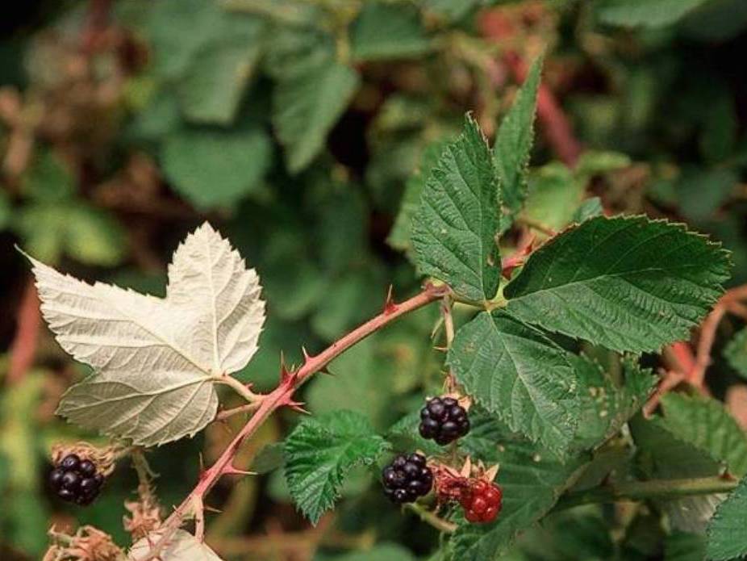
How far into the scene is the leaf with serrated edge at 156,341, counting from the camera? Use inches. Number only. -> 21
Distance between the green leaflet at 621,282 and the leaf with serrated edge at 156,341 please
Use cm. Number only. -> 14
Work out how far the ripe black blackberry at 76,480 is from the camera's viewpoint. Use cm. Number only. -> 53
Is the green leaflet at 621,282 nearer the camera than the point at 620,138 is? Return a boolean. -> true
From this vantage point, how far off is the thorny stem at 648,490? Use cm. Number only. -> 58
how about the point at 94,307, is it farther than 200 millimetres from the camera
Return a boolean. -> true
